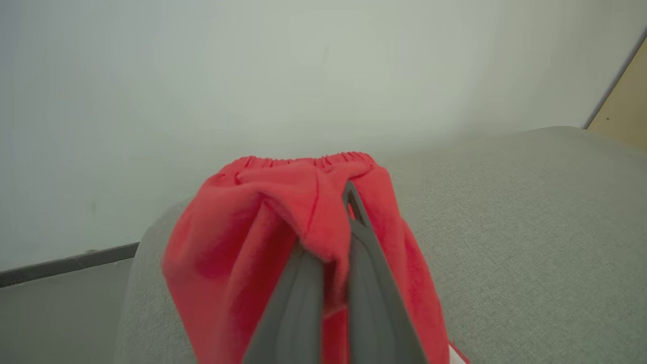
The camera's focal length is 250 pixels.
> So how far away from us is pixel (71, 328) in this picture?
Approx. 555 mm.
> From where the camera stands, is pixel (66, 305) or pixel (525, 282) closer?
Pixel (525, 282).
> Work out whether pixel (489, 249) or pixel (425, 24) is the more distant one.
Pixel (425, 24).
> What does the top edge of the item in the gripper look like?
It is gathered and ruffled, like an elastic band.
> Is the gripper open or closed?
The gripper is closed, pinching the fabric between its fingers.
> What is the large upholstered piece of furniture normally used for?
Sitting on
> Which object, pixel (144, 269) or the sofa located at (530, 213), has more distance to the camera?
The sofa located at (530, 213).
